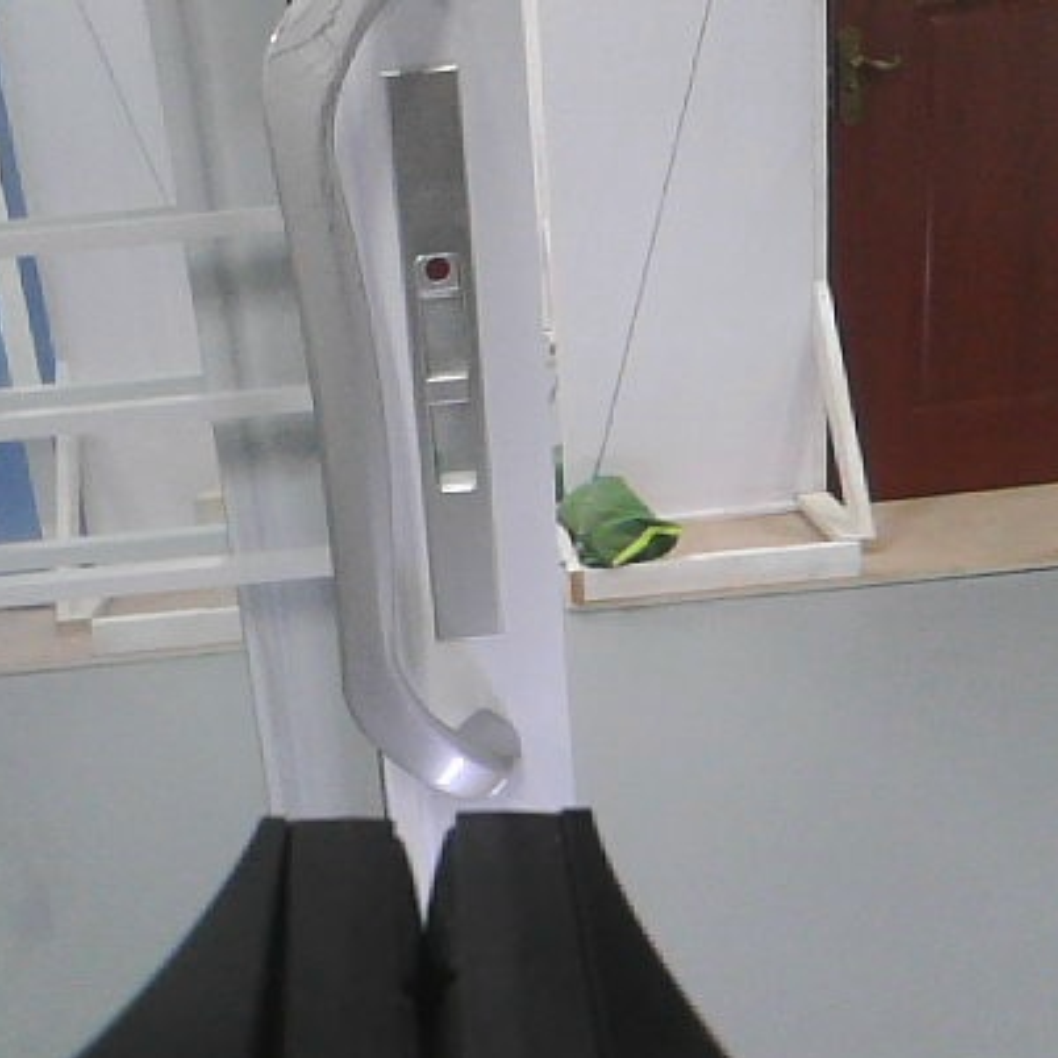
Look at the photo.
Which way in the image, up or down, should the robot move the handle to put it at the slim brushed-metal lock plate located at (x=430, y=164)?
up
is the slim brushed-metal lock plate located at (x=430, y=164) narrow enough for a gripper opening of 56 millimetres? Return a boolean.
true
